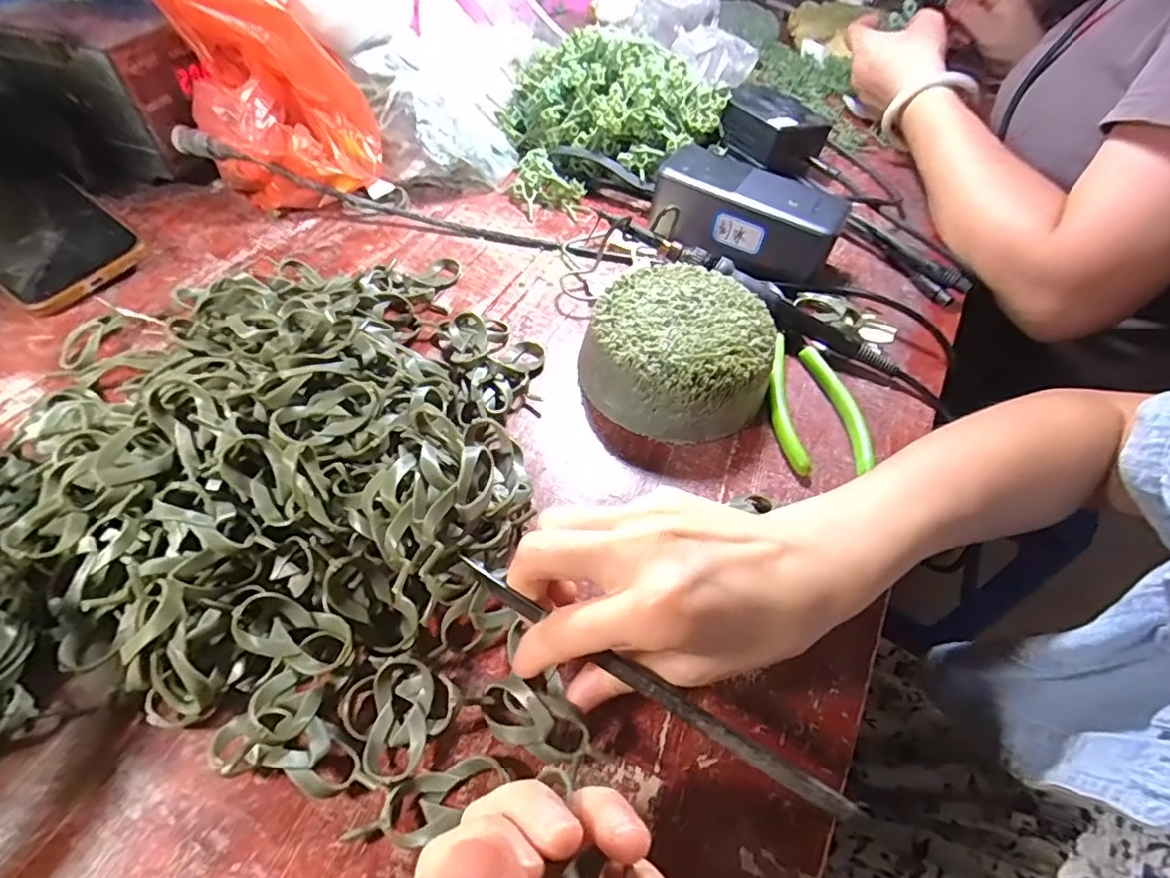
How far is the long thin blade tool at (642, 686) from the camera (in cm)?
21.4
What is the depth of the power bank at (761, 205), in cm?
42.0
